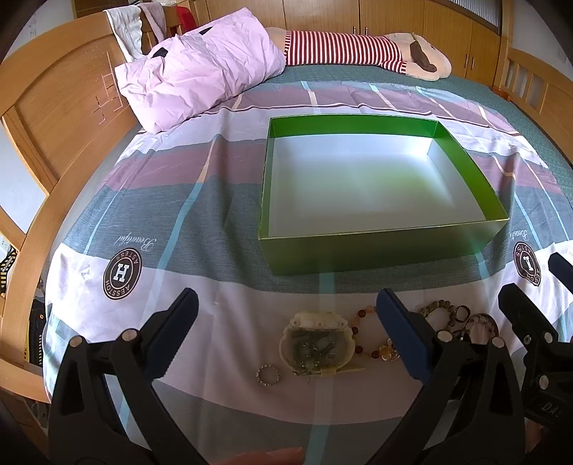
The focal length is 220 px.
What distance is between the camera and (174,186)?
333 millimetres

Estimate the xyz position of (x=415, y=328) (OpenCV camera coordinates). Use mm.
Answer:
(54, 42, 73)

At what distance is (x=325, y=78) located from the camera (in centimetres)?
60.3

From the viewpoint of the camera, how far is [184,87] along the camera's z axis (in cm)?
45.2

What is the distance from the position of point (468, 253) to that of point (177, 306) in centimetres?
30.1

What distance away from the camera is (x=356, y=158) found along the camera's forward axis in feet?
1.060

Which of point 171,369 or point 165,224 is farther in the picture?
point 165,224

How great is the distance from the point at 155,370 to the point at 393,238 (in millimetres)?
183

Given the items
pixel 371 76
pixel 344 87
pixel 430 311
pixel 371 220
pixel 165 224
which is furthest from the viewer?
pixel 371 76

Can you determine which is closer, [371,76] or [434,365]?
[434,365]

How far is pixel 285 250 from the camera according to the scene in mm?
183

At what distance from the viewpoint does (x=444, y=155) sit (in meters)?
0.269

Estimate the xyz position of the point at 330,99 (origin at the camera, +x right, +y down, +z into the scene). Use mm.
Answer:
(110, -319, 477)

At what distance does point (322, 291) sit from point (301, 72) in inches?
31.51

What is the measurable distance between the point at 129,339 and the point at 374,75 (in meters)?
0.930

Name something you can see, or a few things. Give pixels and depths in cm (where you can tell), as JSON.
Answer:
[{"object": "pink pillow", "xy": [201, 73], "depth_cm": 45.1}, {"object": "wooden headboard", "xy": [61, 118]}, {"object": "shell-shaped case", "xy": [317, 345], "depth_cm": 18.0}, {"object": "empty green box", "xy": [376, 256], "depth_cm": 19.5}, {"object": "small beaded ring", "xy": [268, 375]}]

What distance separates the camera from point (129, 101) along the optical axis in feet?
1.386

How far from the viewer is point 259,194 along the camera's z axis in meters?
0.298
